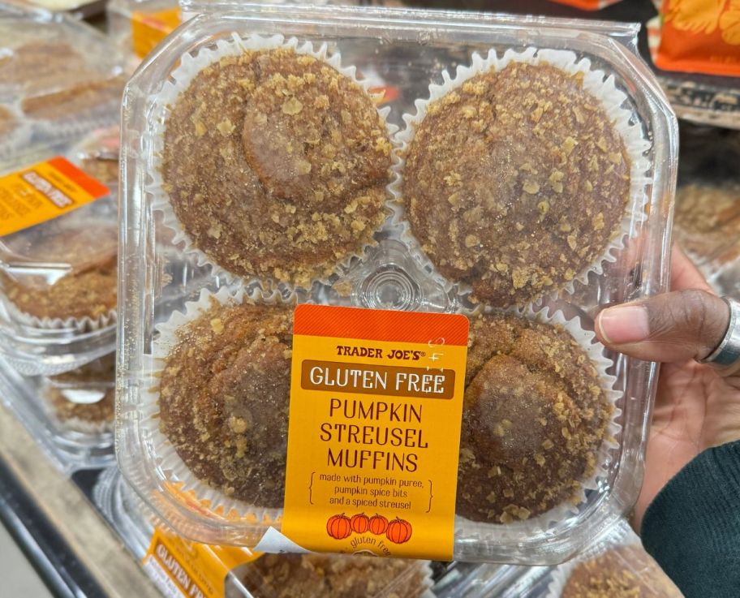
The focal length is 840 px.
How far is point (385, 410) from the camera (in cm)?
26.2
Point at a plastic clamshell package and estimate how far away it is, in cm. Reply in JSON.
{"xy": [367, 275], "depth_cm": 29.3}
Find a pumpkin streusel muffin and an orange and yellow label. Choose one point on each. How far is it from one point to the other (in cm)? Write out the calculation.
Pumpkin streusel muffin: pixel (517, 182), depth ≈ 26.1 cm
Orange and yellow label: pixel (374, 431), depth ≈ 26.3 cm
Difference in the image plane ≈ 9.0 cm
Depth difference = 26.3 − 26.1 = 0.2 cm
Straight-line distance = √(difference in the image plane² + depth difference²) = √(9.0² + 0.2²) = 9.0 cm
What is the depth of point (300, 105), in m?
0.266
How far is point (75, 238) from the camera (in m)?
0.355
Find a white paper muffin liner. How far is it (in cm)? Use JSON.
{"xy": [182, 86], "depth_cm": 27.8}
